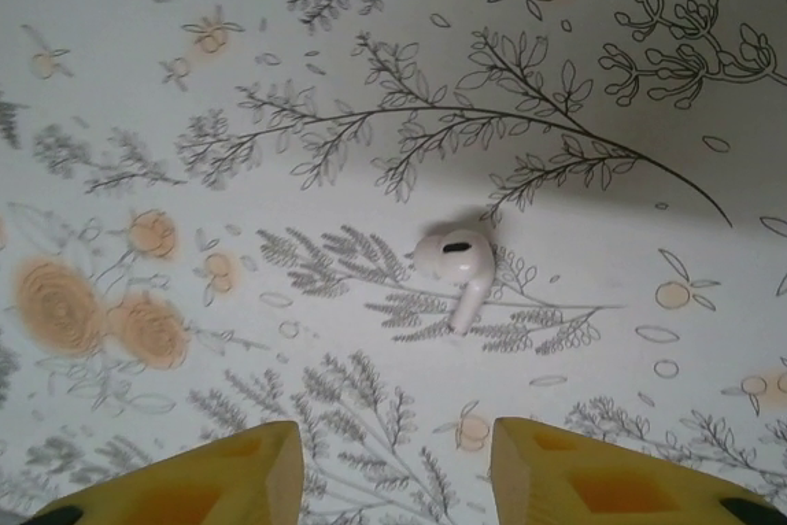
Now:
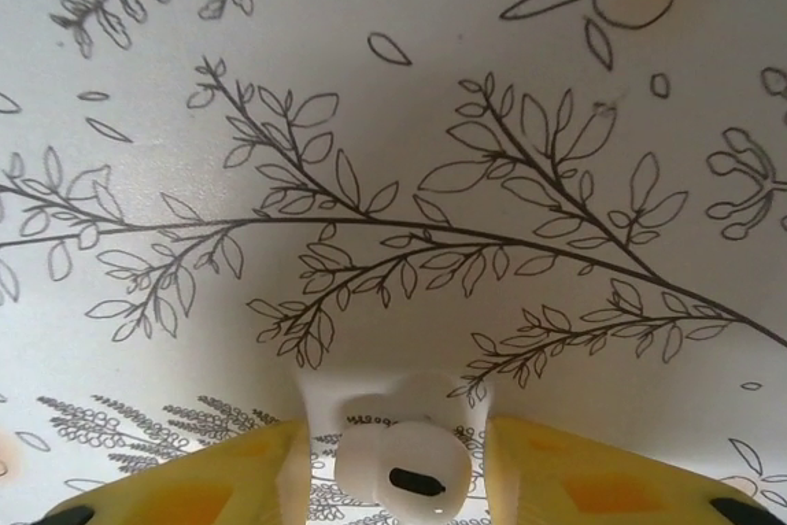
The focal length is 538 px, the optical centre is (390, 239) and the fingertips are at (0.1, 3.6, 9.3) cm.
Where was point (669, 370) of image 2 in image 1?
[607, 196]
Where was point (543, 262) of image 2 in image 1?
[523, 126]
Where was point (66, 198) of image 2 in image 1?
[292, 105]
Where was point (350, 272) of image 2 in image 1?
[423, 138]
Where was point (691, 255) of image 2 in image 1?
[603, 117]
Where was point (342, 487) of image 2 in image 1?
[419, 296]
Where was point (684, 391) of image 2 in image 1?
[620, 211]
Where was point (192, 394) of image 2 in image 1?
[338, 224]
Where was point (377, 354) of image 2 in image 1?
[439, 190]
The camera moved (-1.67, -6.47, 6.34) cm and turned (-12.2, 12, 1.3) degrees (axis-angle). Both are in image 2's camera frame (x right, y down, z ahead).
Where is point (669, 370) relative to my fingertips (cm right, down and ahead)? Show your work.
In image 1: (607, 196)
Lens distortion: small
Corrected for the turn = (607, 196) rotated by (12.2, -12, -1.3) degrees = (488, 79)
Parallax in y = 79 − 370 = -291 px
Pixels from centre = 79 − 239 = -160 px
Depth = (focal length × move down − pixels from centre × move ahead) / parallax = (538 × (-6.47) − (-160) × 6.34) / (-291) = (-3480.86 − (-1014.4)) / (-291) = -2466.46 / (-291) = 8.5 cm
Right of the camera = (x − centre x) × depth / focal length = (669 − 390) × 8.5 / 538 = 4.4 cm
Down from the camera = (y − centre y) × depth / focal length = (370 − 239) × 8.5 / 538 = 2.1 cm
Offset = (right, down, depth) − fingertips = (4.4, 2.1, 8.5) − (0.1, 3.6, 9.3) = (4.3, -1.5, -0.8) cm
Between the fingers? maybe
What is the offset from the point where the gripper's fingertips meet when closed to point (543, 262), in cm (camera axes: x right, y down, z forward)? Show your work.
In image 1: (523, 126)
Lens distortion: small
Corrected for the turn = (523, 126) rotated by (12.2, -12, -1.3) degrees = (408, 2)
Parallax in y = 2 − 262 = -260 px
Pixels from centre = 2 − 239 = -237 px
Depth = (focal length × move down − pixels from centre × move ahead) / parallax = (538 × (-6.47) − (-237) × 6.34) / (-260) = (-3480.86 − (-1502.58)) / (-260) = -1978.28 / (-260) = 7.6 cm
Right of the camera = (x − centre x) × depth / focal length = (543 − 390) × 7.6 / 538 = 2.2 cm
Down from the camera = (y − centre y) × depth / focal length = (262 − 239) × 7.6 / 538 = 0.3 cm
Offset = (right, down, depth) − fingertips = (2.2, 0.3, 7.6) − (0.1, 3.6, 9.3) = (2.1, -3.3, -1.7) cm
Between the fingers? no
